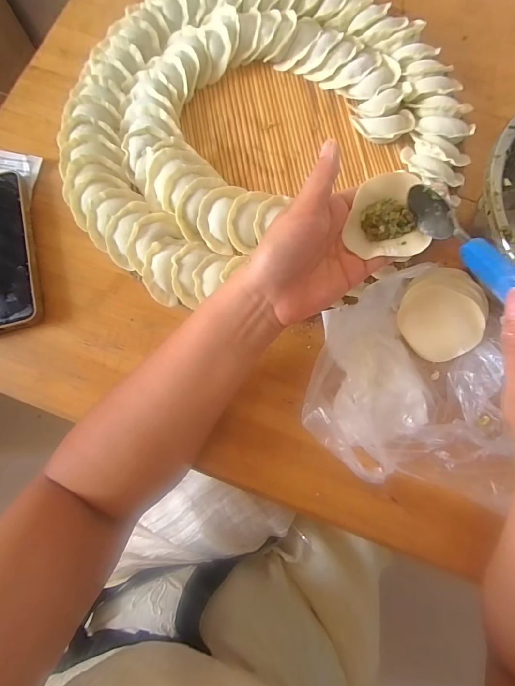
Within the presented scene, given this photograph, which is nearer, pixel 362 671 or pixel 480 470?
pixel 480 470

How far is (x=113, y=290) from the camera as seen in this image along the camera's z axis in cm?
34.6

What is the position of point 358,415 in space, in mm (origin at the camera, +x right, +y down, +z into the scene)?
(87, 63, 306)

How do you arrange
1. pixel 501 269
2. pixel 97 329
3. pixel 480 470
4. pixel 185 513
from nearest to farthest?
pixel 501 269, pixel 480 470, pixel 97 329, pixel 185 513

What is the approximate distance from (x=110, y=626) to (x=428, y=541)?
1.033 ft

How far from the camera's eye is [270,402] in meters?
0.321

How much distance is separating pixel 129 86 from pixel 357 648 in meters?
0.678

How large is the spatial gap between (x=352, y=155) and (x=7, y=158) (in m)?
0.365

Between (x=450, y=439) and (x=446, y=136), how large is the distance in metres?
0.283

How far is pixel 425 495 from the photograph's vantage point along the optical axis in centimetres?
30.3

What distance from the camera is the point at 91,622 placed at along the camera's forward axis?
1.201 feet

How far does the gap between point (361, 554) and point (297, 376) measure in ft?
0.902

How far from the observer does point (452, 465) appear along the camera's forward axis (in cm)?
28.8

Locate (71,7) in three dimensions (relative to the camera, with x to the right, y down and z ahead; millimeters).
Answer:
(-223, -402, 425)

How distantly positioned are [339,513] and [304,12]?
20.42 inches

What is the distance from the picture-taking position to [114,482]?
25.6 centimetres

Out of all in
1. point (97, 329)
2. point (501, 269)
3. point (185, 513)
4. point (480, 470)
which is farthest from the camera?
point (185, 513)

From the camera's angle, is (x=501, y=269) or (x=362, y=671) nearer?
(x=501, y=269)

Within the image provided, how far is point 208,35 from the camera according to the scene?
37.2 centimetres

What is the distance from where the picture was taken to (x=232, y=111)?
379mm

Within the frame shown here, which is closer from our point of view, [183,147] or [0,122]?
[183,147]

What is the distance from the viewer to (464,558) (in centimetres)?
29.6

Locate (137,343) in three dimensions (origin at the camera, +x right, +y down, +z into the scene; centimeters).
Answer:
(-11.4, 0.0, 33.7)
